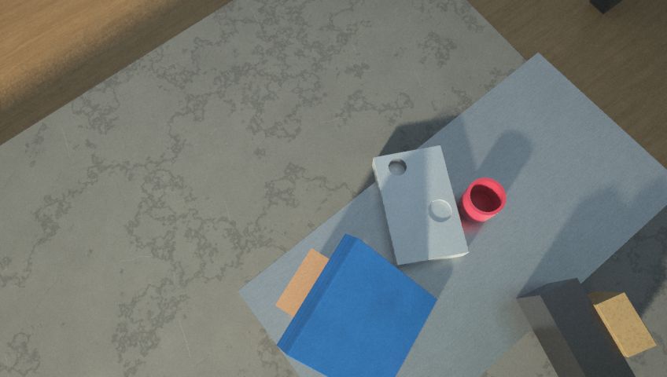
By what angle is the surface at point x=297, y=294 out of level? 0°
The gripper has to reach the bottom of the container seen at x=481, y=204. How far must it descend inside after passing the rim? 1.5 inches
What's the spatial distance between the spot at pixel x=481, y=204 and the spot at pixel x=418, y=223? 3.3 inches
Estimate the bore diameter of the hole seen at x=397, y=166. 0.8 inches
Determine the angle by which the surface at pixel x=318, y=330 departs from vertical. 51°
